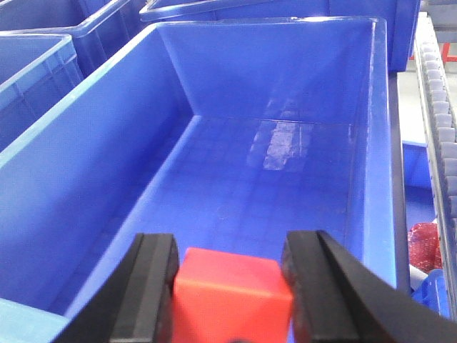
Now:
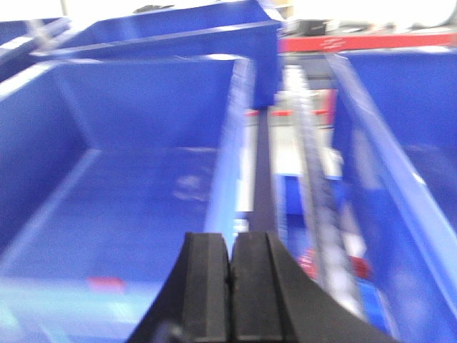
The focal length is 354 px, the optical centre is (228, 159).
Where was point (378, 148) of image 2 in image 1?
out of view
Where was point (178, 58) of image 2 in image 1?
[298, 17]
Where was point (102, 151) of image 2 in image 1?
[202, 118]
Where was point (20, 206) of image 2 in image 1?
[129, 178]
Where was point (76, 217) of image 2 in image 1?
[182, 194]
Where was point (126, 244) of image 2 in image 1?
[235, 233]
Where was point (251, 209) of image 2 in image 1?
hidden
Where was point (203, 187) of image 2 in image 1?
[317, 172]
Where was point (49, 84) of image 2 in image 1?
[155, 48]
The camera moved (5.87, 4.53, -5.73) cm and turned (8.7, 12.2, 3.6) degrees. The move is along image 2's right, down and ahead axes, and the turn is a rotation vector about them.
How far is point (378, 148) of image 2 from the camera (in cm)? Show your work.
Match in image 1: out of view, so can't triangulate
Depth by eye ≈ 33.2 cm
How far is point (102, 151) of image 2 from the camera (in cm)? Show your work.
Match in image 1: (202, 118)
Lens distortion: small
Without the rotation = (202, 118) rotated by (-8.7, -12.2, -3.6) degrees = (123, 176)
Disparity in y = 176 - 151 = 25 px
Pixels from centre = 176 - 159 = 17 px
Depth = (focal length * move down - pixels from centre * move ahead) / disparity = (354 * 4.53 - 17 * (-5.73)) / 25 = (1603.62 - (-97.41)) / 25 = 1701.03 / 25 = 68.0 cm
